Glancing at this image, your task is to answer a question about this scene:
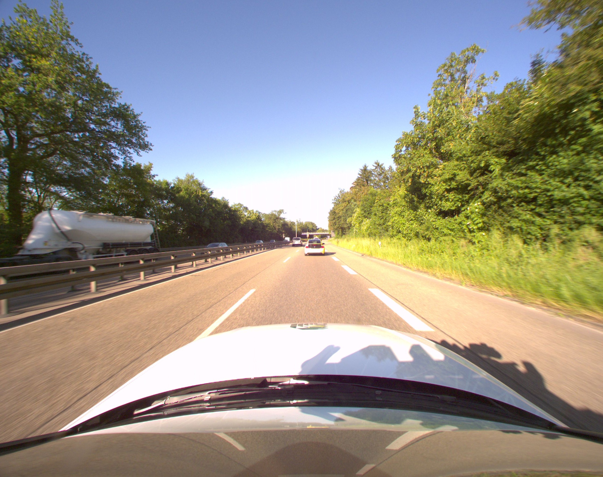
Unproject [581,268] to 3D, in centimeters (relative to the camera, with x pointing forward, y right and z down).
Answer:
(566, 690, 77)

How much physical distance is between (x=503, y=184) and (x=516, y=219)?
1723 mm

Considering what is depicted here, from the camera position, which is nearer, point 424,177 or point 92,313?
point 92,313

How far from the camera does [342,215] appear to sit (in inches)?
2032

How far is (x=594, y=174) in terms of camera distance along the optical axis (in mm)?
6462

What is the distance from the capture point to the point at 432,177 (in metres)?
14.4

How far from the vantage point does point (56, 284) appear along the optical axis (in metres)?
5.57

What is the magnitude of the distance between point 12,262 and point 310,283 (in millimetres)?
14710

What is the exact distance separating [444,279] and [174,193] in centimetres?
4489

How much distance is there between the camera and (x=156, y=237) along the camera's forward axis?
21962 millimetres

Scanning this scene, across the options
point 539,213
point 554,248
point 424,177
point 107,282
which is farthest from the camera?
point 424,177

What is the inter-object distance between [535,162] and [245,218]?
69.8 meters

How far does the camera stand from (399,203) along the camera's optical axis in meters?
21.0

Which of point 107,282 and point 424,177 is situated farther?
point 424,177

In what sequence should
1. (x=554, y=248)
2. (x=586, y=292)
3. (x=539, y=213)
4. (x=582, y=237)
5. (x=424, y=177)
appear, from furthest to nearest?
(x=424, y=177), (x=539, y=213), (x=554, y=248), (x=582, y=237), (x=586, y=292)

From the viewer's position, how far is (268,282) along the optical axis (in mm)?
8015

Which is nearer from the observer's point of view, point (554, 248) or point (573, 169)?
point (573, 169)

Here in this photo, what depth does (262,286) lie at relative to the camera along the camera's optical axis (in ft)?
23.9

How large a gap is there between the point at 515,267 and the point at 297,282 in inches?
243

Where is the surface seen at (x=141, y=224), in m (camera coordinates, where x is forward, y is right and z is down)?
(19.53, -14.21, -1.10)

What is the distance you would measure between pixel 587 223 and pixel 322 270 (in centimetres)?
889

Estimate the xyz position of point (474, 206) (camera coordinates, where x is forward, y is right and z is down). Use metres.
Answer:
(11.23, 8.38, -1.53)

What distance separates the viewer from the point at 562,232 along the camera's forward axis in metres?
7.28
